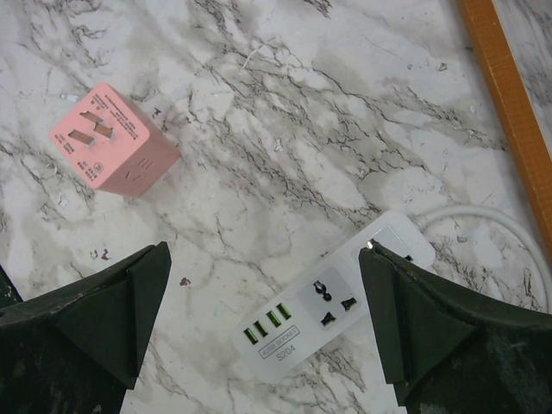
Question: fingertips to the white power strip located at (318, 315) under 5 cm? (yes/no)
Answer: No

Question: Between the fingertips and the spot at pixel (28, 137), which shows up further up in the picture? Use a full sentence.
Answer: In the picture, the spot at pixel (28, 137) appears further up.

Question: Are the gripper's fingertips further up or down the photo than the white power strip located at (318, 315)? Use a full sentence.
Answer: In the photo, the gripper's fingertips appear further up.

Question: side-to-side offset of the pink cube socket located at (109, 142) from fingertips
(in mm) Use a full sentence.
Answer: I need to move sideways to line up with the pink cube socket located at (109, 142), and the move is 116 mm left.

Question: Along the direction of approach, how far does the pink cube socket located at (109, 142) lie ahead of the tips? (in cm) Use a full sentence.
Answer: The fingertips would draw even with the pink cube socket located at (109, 142) after a forward move of 11.3 cm.

